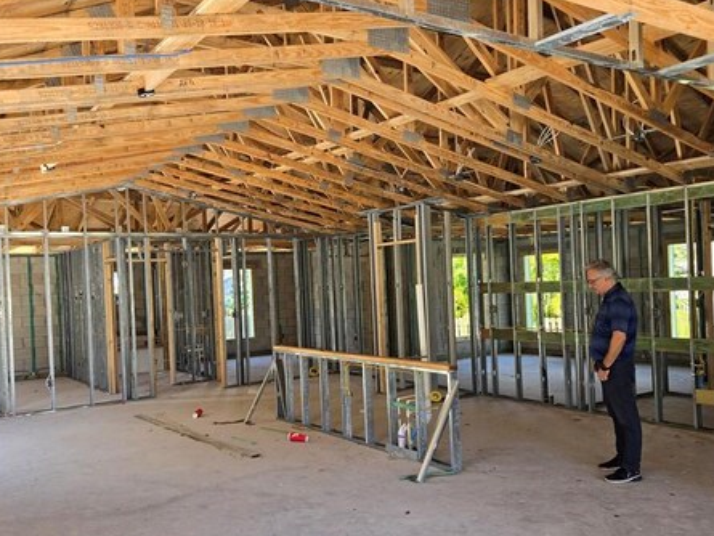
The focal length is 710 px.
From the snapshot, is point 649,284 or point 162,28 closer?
point 162,28

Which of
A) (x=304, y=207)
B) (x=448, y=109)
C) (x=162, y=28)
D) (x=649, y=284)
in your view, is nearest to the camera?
(x=162, y=28)

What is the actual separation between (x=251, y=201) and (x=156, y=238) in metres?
1.60

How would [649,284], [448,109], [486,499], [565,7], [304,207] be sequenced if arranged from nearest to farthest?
[565,7] → [486,499] → [448,109] → [649,284] → [304,207]

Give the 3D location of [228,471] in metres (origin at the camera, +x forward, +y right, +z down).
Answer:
(6.16, -1.11, 1.75)

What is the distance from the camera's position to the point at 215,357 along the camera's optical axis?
1233 centimetres

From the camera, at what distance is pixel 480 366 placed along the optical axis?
405 inches

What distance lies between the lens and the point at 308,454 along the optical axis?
6599 mm

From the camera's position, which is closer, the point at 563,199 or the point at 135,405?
the point at 563,199

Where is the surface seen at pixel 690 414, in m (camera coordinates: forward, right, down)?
(7.93, 3.72, 1.64)

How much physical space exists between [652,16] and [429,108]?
9.49ft

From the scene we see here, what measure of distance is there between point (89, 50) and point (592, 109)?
5248 millimetres

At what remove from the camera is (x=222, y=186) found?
33.2 ft

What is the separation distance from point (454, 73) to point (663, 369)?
4449 millimetres

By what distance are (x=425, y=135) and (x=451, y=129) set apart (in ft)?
6.65

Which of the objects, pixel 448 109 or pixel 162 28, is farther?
pixel 448 109

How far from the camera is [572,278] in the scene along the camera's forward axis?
28.0 feet

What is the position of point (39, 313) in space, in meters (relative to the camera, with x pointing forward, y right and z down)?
(13.57, -6.04, 0.87)

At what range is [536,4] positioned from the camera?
12.5 feet

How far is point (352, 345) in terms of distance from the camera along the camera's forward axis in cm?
1166

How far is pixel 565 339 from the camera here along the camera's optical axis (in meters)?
8.22

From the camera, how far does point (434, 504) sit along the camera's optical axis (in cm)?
501

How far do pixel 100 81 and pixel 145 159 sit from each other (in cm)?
378
